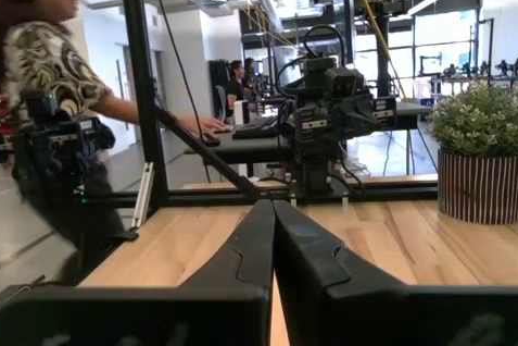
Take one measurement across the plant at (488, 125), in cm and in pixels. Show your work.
True size ≈ 11.6 cm
Edge pixels: (488, 87), (488, 156)
Apparent size = 156 - 87 = 69 px
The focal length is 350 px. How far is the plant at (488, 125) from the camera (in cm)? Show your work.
Distance from the camera = focal length · true size / apparent size = 350 · 11.6 / 69 = 58.8 cm
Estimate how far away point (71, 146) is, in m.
0.829
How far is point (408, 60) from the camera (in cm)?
484.9
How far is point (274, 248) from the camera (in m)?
0.076
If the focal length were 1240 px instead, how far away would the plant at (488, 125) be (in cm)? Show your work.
Distance from the camera = focal length · true size / apparent size = 1240 · 11.6 / 69 = 208.5 cm
